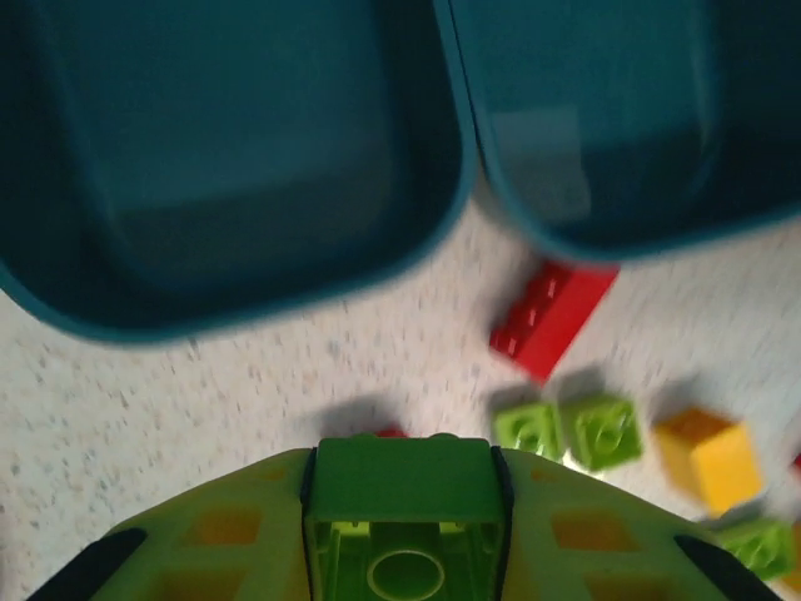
Someone faces the lens and wants the yellow lego at pixel (707, 456). Starting from the red lego at pixel (543, 322), which way should they reach, their right or left? -> Left.
Suppose the yellow lego at pixel (707, 456) is centered in the frame; which way should the camera turn to center the red lego at pixel (543, 322) instead, right or left? -> Left.
Should someone behind the camera, looking the same way, grab the green brick at pixel (602, 428) with their left or right hand to avoid reaching across their body? -> Right.
